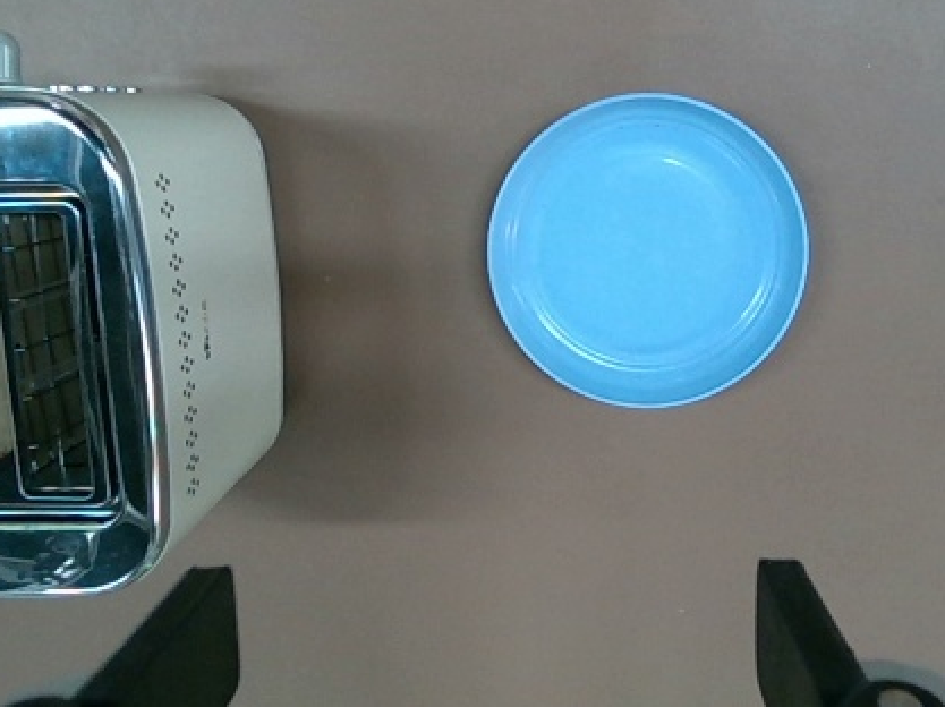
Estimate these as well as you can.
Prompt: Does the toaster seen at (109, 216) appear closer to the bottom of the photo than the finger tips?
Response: No.

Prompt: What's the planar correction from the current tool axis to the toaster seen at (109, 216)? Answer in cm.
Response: The gripper should go 19.4 centimetres to the left and 5.6 centimetres up.

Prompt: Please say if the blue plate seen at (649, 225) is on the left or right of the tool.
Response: Right, I think.

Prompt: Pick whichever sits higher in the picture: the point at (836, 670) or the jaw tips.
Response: In the picture, the jaw tips appear higher than the point at (836, 670).

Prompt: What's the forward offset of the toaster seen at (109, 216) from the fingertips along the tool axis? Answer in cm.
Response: 23.9 centimetres ahead.

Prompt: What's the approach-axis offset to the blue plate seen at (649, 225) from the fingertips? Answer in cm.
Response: 40.0 centimetres.

